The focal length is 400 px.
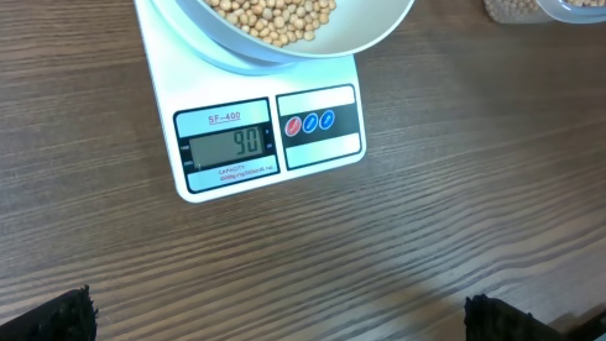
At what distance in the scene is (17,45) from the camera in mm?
236

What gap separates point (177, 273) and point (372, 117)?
0.200 m

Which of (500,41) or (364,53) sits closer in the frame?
(364,53)

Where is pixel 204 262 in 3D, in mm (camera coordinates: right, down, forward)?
(-70, 65, 282)

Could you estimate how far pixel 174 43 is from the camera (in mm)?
251

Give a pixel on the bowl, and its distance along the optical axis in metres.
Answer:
(390, 24), 0.231 metres

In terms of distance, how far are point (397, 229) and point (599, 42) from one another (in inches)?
14.51

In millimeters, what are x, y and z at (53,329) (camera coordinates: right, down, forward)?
(-49, 31, 77)

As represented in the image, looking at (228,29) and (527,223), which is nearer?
(228,29)

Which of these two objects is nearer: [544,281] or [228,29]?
[228,29]

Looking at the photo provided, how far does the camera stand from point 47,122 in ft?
0.793

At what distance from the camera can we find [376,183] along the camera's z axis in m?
0.346

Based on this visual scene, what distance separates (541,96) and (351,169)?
0.256m

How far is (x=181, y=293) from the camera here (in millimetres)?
274

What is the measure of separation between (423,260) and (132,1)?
0.313 meters

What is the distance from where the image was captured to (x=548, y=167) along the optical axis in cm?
44.5

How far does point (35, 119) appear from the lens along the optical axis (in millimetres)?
239

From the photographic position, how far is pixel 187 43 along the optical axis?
0.244 metres
